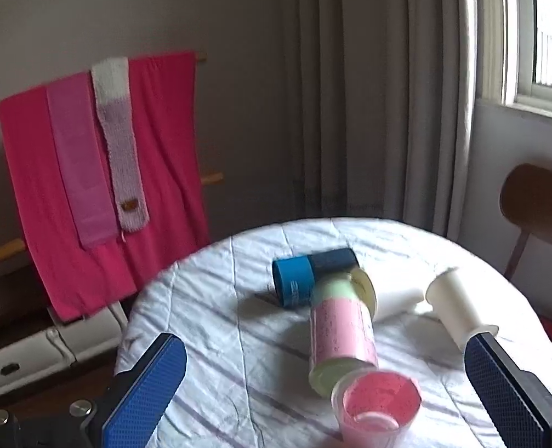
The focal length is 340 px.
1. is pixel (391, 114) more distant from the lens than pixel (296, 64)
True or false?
false
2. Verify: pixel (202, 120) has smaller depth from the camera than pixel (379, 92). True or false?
false
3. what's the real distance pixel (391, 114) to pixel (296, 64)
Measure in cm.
62.1
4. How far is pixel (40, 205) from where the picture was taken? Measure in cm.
91.6
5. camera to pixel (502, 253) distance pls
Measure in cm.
86.4
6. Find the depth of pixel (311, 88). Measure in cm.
127.4
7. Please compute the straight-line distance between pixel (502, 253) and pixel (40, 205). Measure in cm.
148.2
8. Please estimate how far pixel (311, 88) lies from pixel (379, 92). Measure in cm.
32.3
